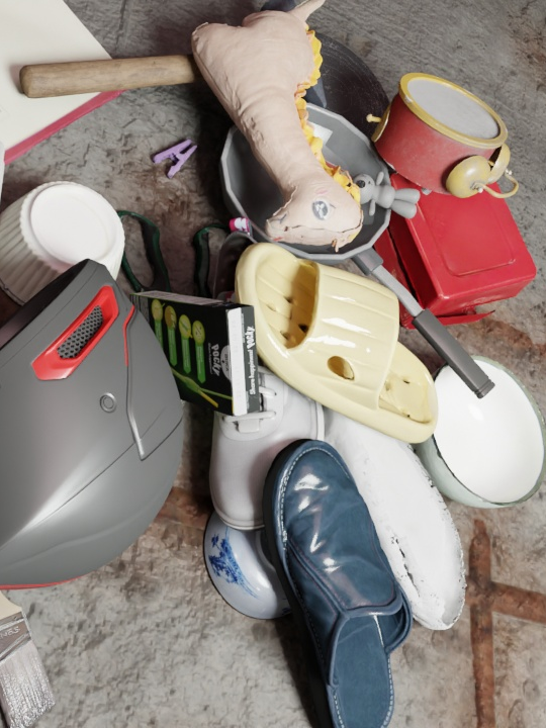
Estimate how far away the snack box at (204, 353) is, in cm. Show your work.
Edge pixels: (139, 309), (253, 309)
True size across the view ≈ 9.1 cm
Apparent size = 253 − 139 = 114 px
Focal length ≈ 930 px
Distance = focal length × true size ÷ apparent size = 930 × 9.1 ÷ 114 = 74.2 cm
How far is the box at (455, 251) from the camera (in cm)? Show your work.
Edge pixels: (397, 279), (508, 203)
True size across the view ≈ 14.3 cm
Apparent size = √((508 − 397)² + (279 − 203)²) = 135 px
Distance = focal length × true size ÷ apparent size = 930 × 14.3 ÷ 135 = 98.5 cm
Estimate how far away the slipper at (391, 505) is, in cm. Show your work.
Edge pixels: (334, 411), (443, 629)
True size across the view ≈ 22.1 cm
Apparent size = √((443 − 334)² + (629 − 411)²) = 244 px
Distance = focal length × true size ÷ apparent size = 930 × 22.1 ÷ 244 = 84.2 cm
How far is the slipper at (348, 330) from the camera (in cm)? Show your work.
Edge pixels: (234, 288), (436, 390)
True size across the view ≈ 18.7 cm
Apparent size = √((436 − 234)² + (390 − 288)²) = 226 px
Distance = focal length × true size ÷ apparent size = 930 × 18.7 ÷ 226 = 77.0 cm
